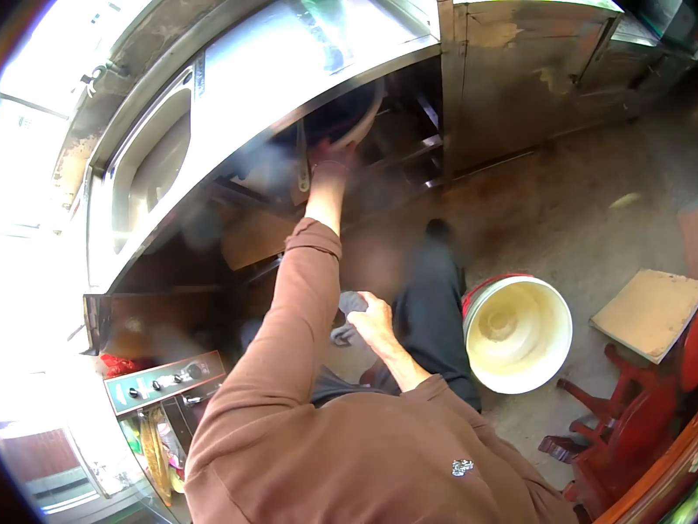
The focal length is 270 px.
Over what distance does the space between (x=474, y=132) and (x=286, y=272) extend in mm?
855

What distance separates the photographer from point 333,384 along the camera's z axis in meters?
0.516

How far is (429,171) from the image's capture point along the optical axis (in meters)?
0.874

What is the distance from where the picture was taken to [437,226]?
91.1cm

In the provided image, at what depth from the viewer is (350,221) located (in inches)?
39.98

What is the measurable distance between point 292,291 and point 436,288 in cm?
24.9

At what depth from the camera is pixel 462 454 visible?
0.651ft

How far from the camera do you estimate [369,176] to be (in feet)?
3.167

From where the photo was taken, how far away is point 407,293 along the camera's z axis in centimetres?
47.6

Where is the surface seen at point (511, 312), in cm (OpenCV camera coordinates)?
(56.0, 17.6, 79.8)

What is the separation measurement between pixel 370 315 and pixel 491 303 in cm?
58.2

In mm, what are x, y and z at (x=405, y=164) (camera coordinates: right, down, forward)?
(196, -350, 900)

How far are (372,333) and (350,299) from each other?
0.291ft

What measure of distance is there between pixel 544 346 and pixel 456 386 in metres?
0.471

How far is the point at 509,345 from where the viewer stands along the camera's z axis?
30.66 inches

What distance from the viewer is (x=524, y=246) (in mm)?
812

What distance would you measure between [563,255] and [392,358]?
0.800m

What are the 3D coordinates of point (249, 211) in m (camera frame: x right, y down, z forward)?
(-0.396, -0.201, 1.005)
